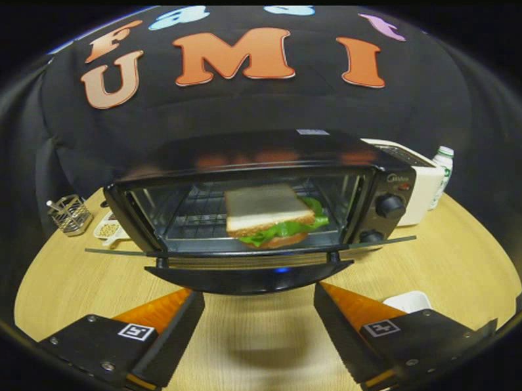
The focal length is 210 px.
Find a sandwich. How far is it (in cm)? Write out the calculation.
Location: (274, 217)
Opposite edges: (227, 221), (323, 210)
Apparent size = sqrt((323 - 227)**2 + (221 - 210)**2) = 97 px
Actual size ~ 13.0 cm
Distance from the camera = focal length * actual size / apparent size = 210 * 13.0 / 97 = 28.1 cm
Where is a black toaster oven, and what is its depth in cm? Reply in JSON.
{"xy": [197, 248], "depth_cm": 32.4}
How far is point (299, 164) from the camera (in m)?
0.213
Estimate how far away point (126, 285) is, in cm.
30.9
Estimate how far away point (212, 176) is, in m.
0.213
